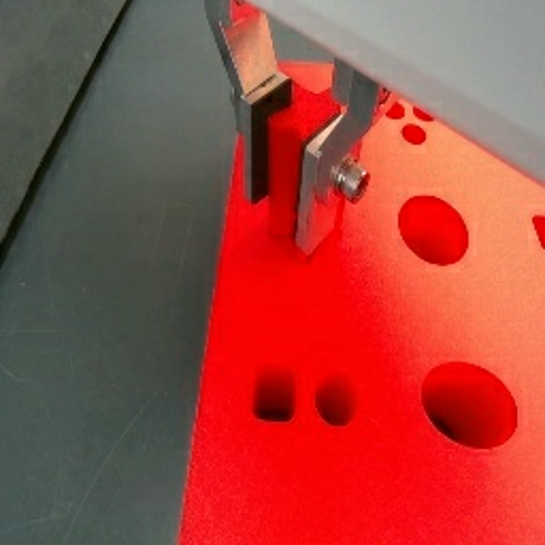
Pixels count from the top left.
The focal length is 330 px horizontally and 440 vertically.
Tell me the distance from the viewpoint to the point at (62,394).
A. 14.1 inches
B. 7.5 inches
B
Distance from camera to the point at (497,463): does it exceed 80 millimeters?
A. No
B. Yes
B
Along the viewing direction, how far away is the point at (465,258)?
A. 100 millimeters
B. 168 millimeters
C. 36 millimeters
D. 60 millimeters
B
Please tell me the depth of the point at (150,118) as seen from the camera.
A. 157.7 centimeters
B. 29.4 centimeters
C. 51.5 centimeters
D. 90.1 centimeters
B
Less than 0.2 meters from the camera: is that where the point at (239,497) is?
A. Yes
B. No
A
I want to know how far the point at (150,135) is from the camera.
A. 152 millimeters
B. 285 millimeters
B
